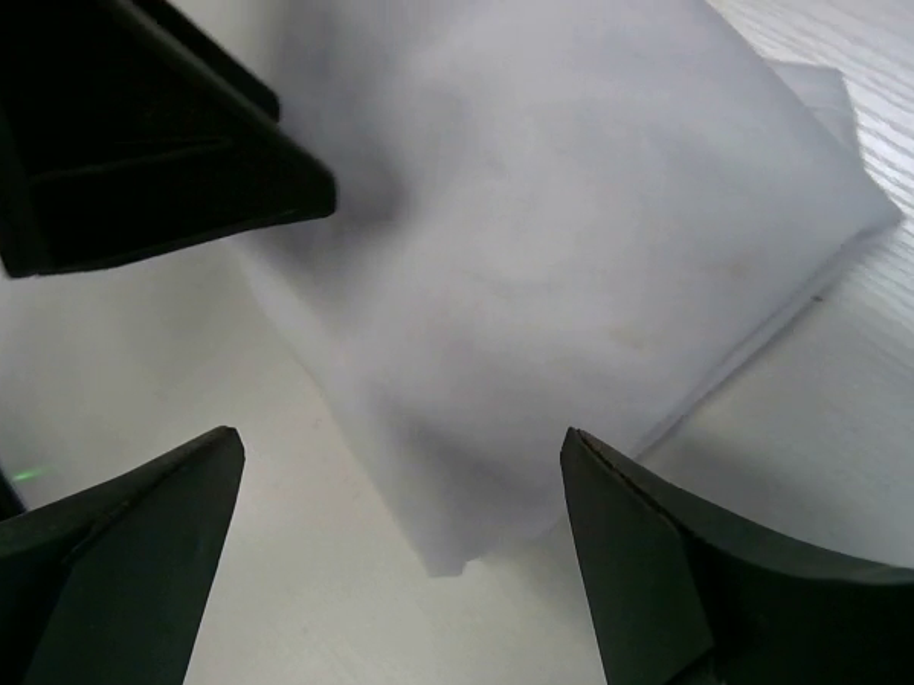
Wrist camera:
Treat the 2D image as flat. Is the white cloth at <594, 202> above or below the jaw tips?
above

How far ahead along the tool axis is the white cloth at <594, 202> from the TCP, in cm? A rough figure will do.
10 centimetres

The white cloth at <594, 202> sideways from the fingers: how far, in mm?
right by 64 millimetres

